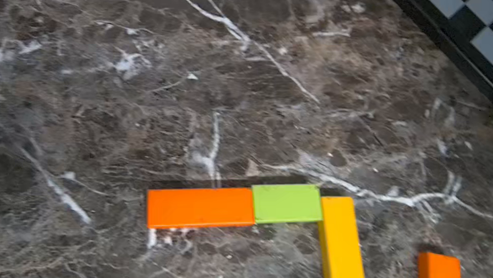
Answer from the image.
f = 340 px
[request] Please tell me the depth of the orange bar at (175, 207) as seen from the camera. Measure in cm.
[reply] The z-distance from the camera to the orange bar at (175, 207) is 28 cm.
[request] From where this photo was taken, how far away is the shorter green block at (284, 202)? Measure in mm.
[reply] Measured from the camera, the shorter green block at (284, 202) is 295 mm away.
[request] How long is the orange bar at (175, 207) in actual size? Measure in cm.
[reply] Tip to tip, the orange bar at (175, 207) measures about 9 cm.
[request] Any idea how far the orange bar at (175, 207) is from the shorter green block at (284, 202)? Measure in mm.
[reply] The distance of the orange bar at (175, 207) from the shorter green block at (284, 202) is about 93 mm.
